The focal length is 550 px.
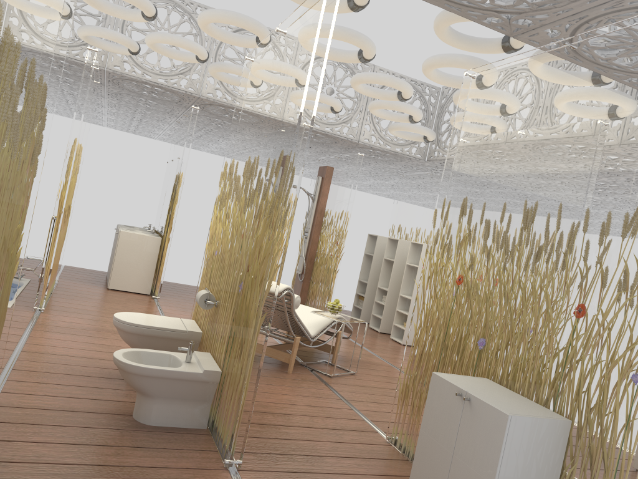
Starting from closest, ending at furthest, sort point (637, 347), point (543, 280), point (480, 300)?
point (637, 347), point (543, 280), point (480, 300)

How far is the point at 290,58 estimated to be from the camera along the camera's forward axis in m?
3.24

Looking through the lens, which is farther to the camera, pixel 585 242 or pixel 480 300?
pixel 480 300

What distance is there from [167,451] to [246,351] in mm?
687

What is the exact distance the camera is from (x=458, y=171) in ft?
11.9

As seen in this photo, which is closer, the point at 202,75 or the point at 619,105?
the point at 619,105

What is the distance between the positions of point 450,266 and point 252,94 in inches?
73.5

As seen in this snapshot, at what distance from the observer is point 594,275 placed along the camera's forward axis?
251 centimetres

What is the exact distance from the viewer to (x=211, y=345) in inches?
146

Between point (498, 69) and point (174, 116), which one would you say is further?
point (174, 116)

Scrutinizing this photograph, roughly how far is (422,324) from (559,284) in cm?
116

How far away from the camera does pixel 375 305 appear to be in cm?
880

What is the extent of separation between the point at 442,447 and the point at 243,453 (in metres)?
1.14

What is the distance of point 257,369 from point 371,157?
23.6 ft

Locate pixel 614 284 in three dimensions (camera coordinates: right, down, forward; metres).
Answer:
(1.29, 0.19, 2.41)

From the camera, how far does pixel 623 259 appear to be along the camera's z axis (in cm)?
239

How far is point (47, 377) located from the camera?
368 cm

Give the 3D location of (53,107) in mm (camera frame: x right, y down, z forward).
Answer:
(-1353, -672, 2820)

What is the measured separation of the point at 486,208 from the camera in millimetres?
3304

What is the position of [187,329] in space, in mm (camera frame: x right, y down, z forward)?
(-955, 648, 4005)

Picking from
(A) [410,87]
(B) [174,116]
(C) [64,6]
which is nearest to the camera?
(C) [64,6]

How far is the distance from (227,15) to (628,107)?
3.61 m

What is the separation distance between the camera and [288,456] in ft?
10.6
